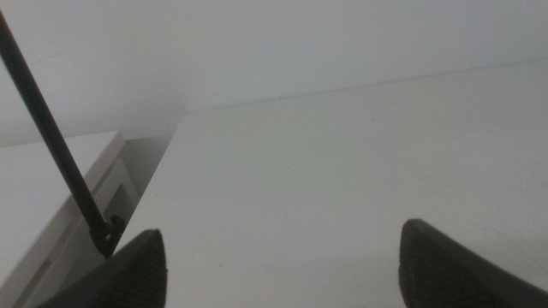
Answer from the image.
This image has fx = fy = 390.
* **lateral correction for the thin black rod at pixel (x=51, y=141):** Left
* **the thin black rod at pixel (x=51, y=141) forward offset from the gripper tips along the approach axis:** 28 cm
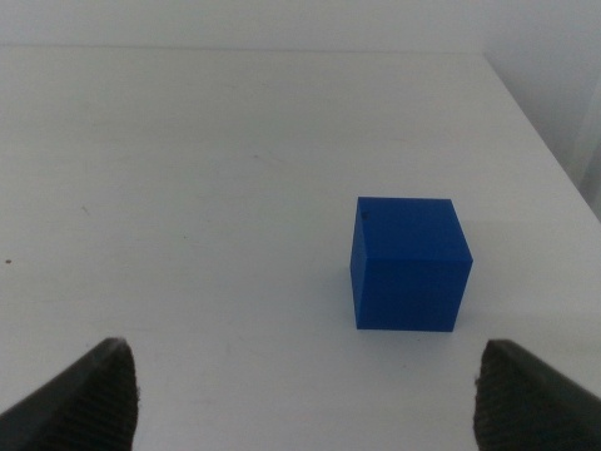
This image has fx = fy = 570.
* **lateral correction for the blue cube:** Right
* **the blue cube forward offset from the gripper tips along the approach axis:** 15 cm
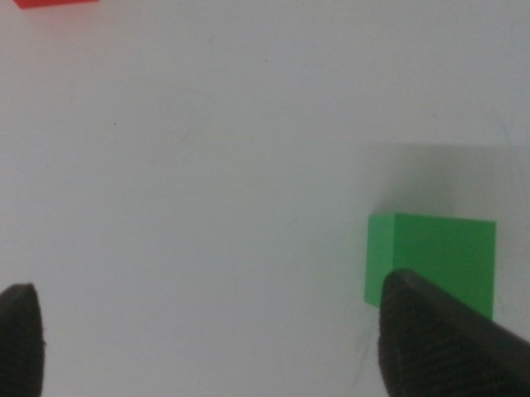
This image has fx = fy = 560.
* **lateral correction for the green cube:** Right
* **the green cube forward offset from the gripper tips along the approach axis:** 15 cm
